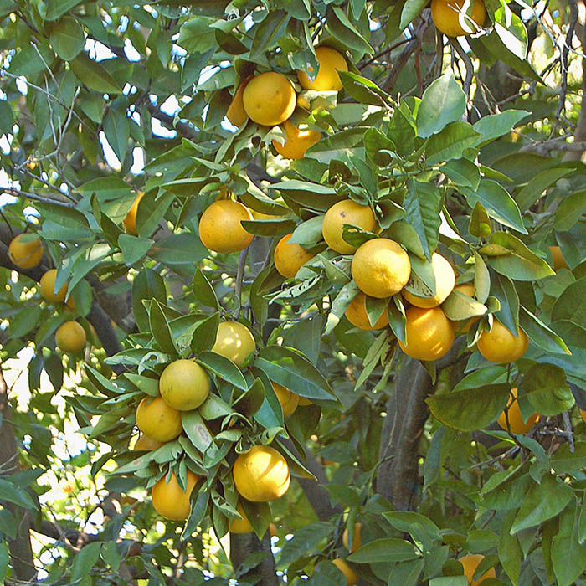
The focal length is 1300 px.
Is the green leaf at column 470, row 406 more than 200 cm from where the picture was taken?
no
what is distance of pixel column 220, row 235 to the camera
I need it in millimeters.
The camera is 1744 mm from pixel column 220, row 235.
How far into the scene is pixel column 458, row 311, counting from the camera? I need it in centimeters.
153.3 cm from the camera.
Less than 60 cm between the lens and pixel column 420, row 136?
no
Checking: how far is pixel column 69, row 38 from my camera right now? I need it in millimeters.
About 2087 mm from the camera.
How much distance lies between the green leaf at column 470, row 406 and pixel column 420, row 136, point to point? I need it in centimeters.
I'd say 37.4 cm.
